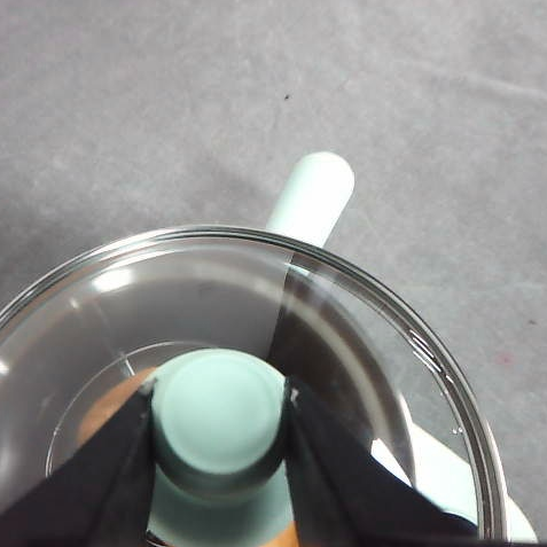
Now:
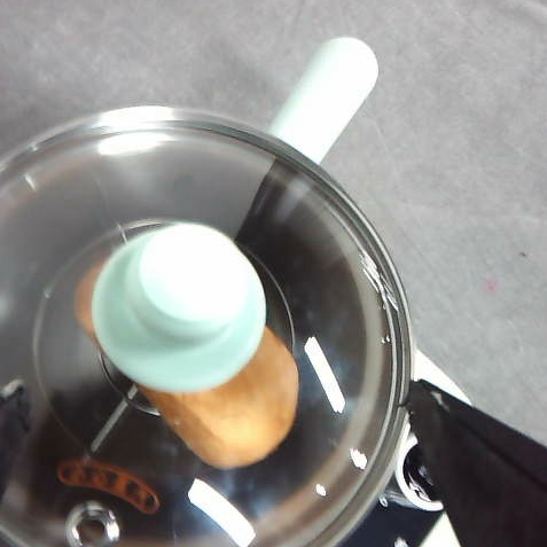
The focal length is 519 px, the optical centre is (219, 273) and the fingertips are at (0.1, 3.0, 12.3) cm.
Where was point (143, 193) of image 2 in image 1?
[153, 314]
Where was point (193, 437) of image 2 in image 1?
out of view
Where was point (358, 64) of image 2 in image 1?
[332, 176]
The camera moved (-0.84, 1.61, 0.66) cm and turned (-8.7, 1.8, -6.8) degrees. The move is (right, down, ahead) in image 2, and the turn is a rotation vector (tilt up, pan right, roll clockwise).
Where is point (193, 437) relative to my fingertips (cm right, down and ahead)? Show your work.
In image 1: out of view, so can't triangulate
Depth by eye ≈ 17.1 cm
Right of the camera = (x − centre x) × depth ÷ focal length = (193 − 219) × 17.1 ÷ 519 = -0.9 cm
Down from the camera = (y − centre y) × depth ÷ focal length = (437 − 273) × 17.1 ÷ 519 = 5.4 cm
Offset = (right, down, depth) − fingertips = (-0.9, 5.4, 17.1) − (0.1, 3.0, 12.3) = (-1.0, 2.4, 4.8) cm
Between the fingers? no
